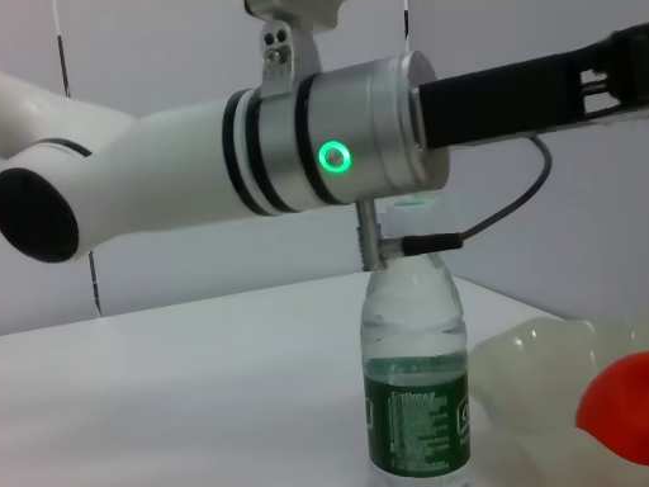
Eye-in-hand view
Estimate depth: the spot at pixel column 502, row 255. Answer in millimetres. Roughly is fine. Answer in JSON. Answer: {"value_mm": 840}
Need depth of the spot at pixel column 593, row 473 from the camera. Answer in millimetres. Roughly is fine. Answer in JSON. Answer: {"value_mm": 419}
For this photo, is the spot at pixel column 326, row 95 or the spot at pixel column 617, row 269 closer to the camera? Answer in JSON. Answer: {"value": "spot at pixel column 326, row 95"}
